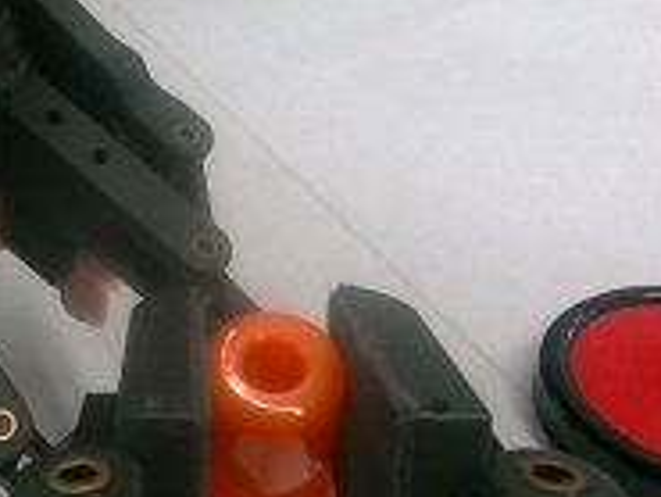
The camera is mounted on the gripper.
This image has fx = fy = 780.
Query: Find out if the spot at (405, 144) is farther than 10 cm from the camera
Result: yes
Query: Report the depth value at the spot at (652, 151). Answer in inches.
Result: roughly 12.2 in
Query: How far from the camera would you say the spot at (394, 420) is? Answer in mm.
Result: roughly 76 mm
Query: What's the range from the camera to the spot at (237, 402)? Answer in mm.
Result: roughly 86 mm
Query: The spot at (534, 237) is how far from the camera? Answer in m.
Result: roughly 0.268 m
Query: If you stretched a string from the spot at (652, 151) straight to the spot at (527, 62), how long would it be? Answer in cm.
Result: roughly 8.0 cm
